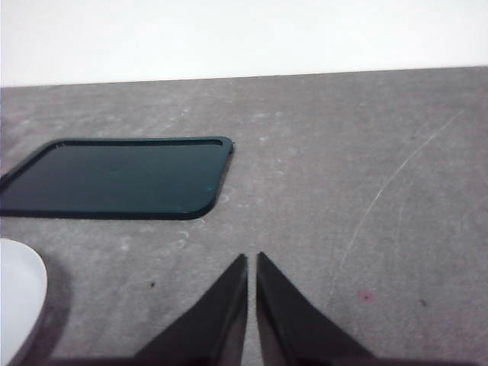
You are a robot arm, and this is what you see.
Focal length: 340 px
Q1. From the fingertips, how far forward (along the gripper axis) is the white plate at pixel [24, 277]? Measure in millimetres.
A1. About 126 millimetres

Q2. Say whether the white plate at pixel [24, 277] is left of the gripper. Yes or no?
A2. Yes

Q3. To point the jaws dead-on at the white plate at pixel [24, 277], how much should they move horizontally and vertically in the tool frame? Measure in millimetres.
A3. 181 millimetres to the left, 99 millimetres down

